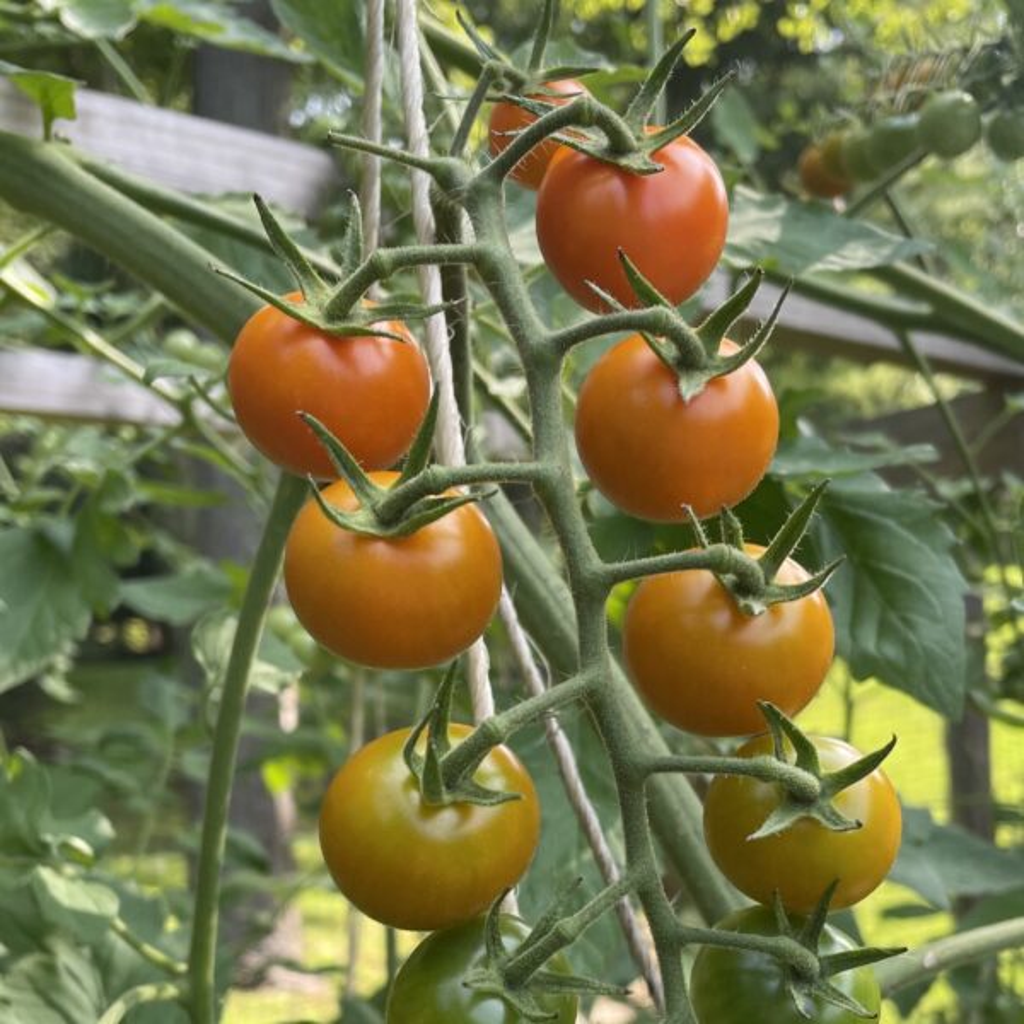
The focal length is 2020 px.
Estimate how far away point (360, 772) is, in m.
0.312
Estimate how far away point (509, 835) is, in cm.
31.1
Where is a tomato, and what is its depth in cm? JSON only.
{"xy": [425, 837], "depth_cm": 30.8}
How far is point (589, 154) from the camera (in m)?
0.327
